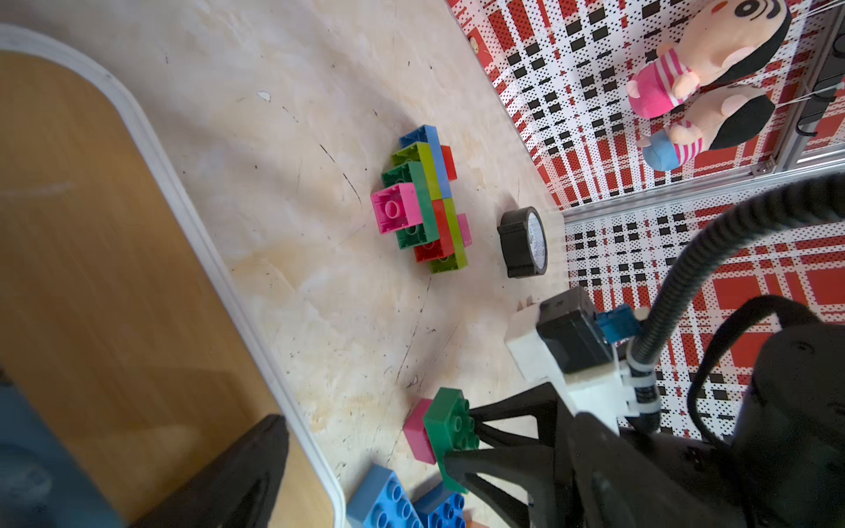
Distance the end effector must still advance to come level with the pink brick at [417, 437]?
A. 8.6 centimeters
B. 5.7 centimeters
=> A
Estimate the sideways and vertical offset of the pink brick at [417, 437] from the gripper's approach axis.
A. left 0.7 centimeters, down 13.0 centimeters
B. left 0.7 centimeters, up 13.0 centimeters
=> A
